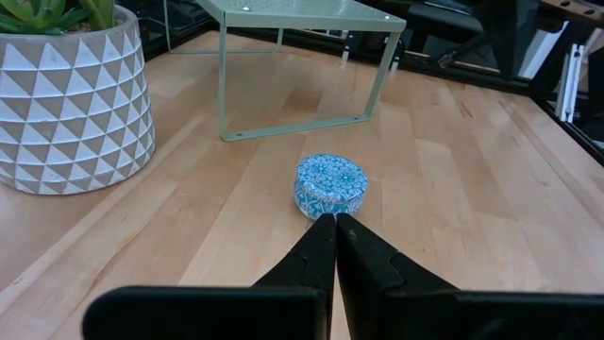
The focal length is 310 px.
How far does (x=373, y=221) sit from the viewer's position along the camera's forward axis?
28.0 cm

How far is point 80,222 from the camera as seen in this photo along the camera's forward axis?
0.231 meters

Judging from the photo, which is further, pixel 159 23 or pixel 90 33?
pixel 159 23

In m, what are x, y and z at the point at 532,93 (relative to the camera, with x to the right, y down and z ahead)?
(0.480, -0.169, 0.636)

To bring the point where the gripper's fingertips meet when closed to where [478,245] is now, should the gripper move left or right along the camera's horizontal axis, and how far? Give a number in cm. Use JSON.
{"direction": "right", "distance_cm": 14.8}

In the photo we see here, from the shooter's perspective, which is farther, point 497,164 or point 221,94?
point 497,164

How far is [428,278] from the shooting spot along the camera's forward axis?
0.204 feet

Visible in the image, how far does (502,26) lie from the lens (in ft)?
0.821

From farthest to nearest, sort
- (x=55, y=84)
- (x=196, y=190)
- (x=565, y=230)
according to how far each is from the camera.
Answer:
(x=565, y=230)
(x=196, y=190)
(x=55, y=84)

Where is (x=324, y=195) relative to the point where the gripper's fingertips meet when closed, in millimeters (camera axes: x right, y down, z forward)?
(5, -2, 133)

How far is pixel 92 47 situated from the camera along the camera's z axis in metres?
0.202

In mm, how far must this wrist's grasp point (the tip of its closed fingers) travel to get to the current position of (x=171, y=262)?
156

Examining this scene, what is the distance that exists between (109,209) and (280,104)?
0.264 metres

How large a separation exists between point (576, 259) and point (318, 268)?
336 mm

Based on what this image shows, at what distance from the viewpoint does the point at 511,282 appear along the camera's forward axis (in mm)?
248

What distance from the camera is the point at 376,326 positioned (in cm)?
6.3

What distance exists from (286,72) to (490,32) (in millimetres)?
351

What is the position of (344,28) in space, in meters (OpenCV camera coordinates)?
(0.041, -0.149, 0.314)

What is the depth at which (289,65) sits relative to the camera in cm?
57.8

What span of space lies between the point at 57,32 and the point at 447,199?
1.171ft

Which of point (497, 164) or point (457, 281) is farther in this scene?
point (497, 164)

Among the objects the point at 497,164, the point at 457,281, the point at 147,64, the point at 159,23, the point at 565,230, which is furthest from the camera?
the point at 159,23

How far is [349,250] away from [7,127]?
249 millimetres

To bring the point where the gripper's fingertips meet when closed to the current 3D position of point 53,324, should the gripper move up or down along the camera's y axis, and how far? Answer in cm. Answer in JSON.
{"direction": "down", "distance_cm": 6.7}

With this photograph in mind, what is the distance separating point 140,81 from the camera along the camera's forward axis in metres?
0.251

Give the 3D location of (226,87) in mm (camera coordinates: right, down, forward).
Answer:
(-117, -129, 458)

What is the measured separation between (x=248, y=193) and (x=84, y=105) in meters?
0.142
